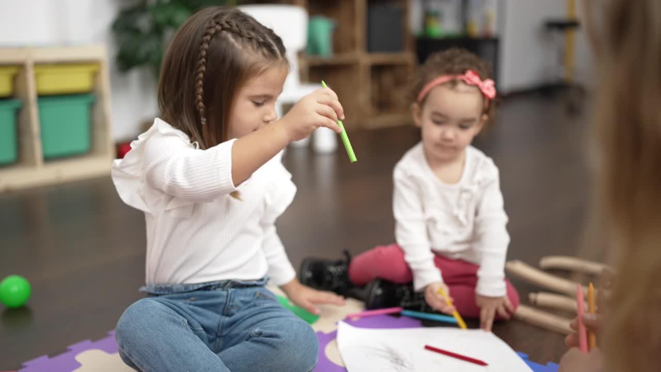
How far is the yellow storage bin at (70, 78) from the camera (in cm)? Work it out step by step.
Edge pixels: (34, 72), (99, 68)
Real size parallel to the image plane: about 24.6 cm
Apparent size = sqrt((99 - 34)^2 + (72 - 68)^2) = 65 px
Focal length: about 620 px
Distance = focal length * real size / apparent size = 620 * 24.6 / 65 = 234.6 cm
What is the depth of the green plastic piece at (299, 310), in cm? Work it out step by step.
Edge pixels: (276, 296), (318, 319)
Real size parallel to the image plane: about 8.7 cm
Apparent size = sqrt((318 - 276)^2 + (319 - 296)^2) = 48 px
Distance = focal length * real size / apparent size = 620 * 8.7 / 48 = 112.4 cm
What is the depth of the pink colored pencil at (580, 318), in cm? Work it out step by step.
Edge pixels: (579, 285), (583, 352)
Real size parallel to the image plane: about 8.1 cm
Apparent size = sqrt((583 - 579)^2 + (352 - 285)^2) = 67 px
Distance = focal length * real size / apparent size = 620 * 8.1 / 67 = 75.0 cm
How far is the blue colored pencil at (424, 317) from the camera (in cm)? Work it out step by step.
Edge pixels: (400, 312), (456, 320)
Real size parallel to the image plane: about 10.1 cm
Apparent size = sqrt((456 - 400)^2 + (320 - 312)^2) = 57 px
Distance = focal length * real size / apparent size = 620 * 10.1 / 57 = 109.9 cm
